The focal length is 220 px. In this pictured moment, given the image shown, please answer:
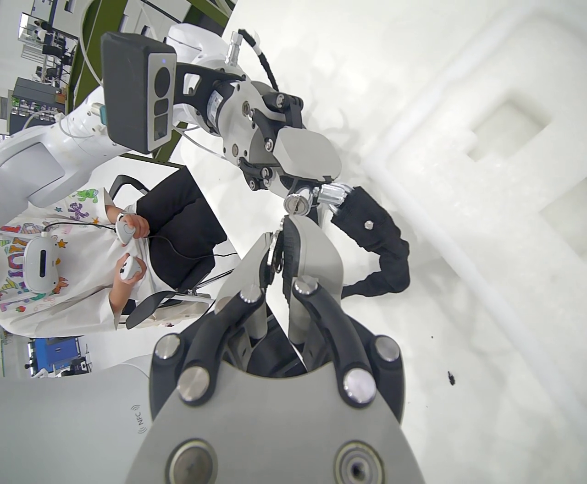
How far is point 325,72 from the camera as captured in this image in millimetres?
294

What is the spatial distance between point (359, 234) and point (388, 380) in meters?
0.130

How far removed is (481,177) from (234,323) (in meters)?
0.224

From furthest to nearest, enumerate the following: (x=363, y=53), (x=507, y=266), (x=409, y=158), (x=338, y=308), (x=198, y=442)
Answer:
(x=363, y=53) > (x=409, y=158) > (x=507, y=266) > (x=338, y=308) > (x=198, y=442)

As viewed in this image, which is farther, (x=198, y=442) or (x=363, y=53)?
(x=363, y=53)

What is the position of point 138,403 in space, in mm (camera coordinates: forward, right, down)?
(296, -208, 245)

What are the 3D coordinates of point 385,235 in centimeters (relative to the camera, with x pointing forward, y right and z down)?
(17.7, 8.3, 0.2)

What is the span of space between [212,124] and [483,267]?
28.8cm

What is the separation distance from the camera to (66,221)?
683 millimetres

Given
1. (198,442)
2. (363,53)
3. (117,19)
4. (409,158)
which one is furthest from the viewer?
(117,19)

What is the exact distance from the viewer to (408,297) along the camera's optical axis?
24.7cm

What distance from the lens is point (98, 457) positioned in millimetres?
226

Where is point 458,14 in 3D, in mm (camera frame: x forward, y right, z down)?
(193, 179, -224)

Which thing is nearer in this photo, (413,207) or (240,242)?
(413,207)

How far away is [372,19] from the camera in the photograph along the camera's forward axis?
0.248 metres

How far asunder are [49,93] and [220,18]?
511.3cm

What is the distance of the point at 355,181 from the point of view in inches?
11.03

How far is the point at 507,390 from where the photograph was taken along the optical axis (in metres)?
0.188

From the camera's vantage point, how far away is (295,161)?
0.152 metres

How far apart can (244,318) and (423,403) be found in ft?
0.969

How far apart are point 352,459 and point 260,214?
367 mm

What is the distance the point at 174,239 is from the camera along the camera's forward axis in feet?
2.327

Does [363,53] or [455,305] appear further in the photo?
[363,53]
